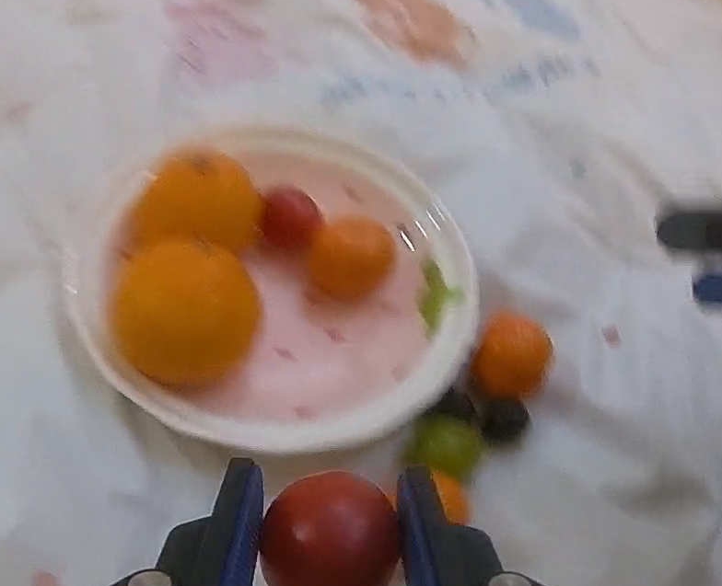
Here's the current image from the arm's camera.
which nearer the point at (682, 544) vs the point at (98, 187) = The point at (682, 544)
distance between the point at (98, 187) and the point at (413, 560) = 260 mm
lens-to-point at (336, 316) distance = 282 mm
